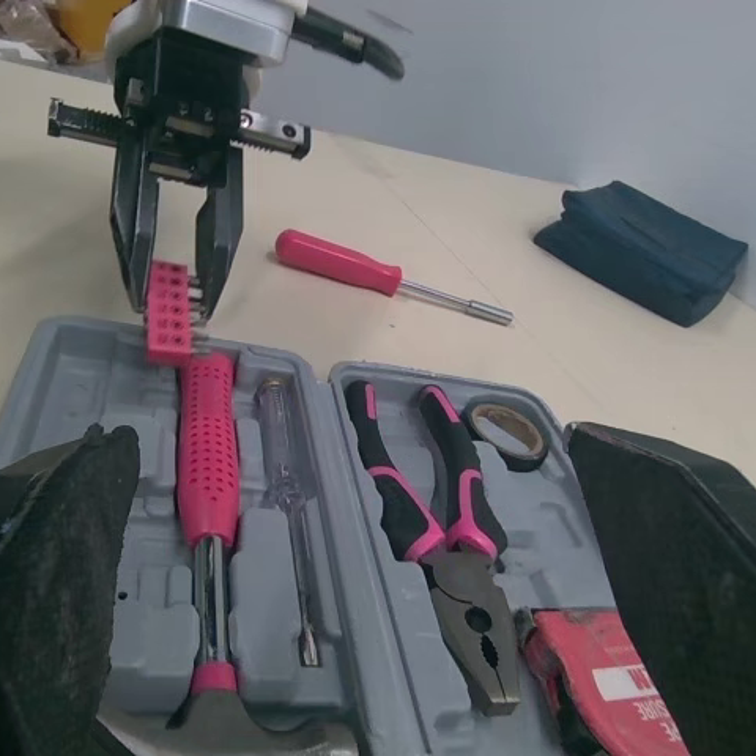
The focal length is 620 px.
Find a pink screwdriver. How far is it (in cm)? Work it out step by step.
Pixel: (353, 260)
Edges: (274, 243), (512, 316)
Apparent size = √((512 − 274)² + (316 − 243)²) = 249 px
True size ≈ 17.6 cm
Distance from the camera = focal length × true size / apparent size = 620 × 17.6 / 249 = 43.8 cm
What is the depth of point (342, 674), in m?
0.17
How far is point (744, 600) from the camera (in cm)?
6.0
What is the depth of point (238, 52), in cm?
20.8
